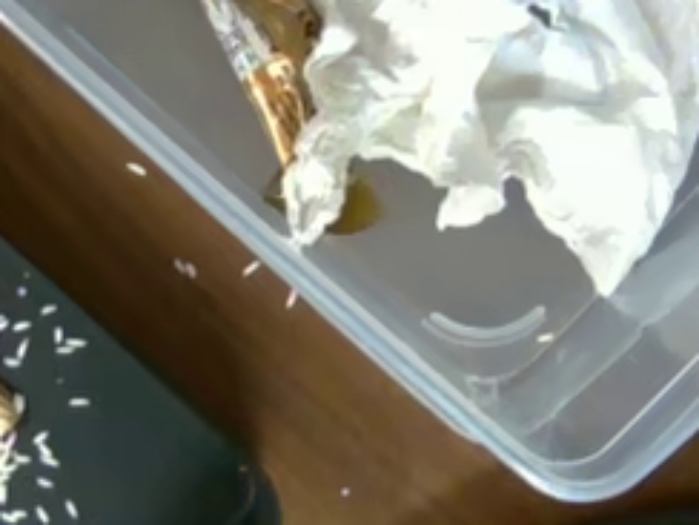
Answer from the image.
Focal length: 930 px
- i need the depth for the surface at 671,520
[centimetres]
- 33.4 centimetres
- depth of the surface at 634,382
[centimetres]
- 30.3 centimetres
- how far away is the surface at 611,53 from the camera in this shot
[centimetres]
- 31.5 centimetres
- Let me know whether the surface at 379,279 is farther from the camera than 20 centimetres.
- yes
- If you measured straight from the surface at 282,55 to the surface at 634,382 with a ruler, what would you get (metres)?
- 0.153 metres
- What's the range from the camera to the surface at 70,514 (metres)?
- 0.321 metres
